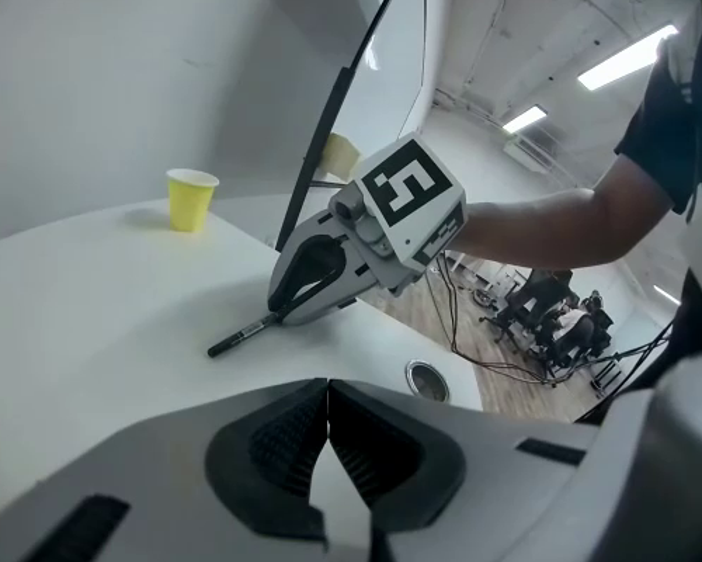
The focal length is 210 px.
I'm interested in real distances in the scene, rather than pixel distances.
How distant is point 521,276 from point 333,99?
4.743m

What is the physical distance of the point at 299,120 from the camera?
2.502 ft

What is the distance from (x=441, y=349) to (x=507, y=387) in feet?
7.914

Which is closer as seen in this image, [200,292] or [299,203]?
[200,292]

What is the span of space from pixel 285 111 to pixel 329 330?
34.00 inches

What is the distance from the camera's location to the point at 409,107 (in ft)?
3.882

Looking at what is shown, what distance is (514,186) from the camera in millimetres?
3931

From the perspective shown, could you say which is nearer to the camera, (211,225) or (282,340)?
(282,340)

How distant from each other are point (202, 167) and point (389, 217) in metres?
0.652

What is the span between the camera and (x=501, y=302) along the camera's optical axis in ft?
12.147

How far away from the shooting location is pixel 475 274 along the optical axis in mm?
4173

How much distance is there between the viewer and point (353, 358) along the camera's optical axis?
215 millimetres

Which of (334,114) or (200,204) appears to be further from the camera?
(334,114)

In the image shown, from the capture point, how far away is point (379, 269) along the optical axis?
182 millimetres

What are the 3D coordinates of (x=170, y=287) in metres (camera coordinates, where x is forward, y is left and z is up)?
(0.169, 0.182, -0.007)

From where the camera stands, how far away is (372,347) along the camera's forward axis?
0.242 meters

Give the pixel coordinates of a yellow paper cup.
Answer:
(190, 198)

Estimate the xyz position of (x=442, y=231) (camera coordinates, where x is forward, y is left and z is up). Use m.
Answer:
(0.149, -0.068, 0.036)
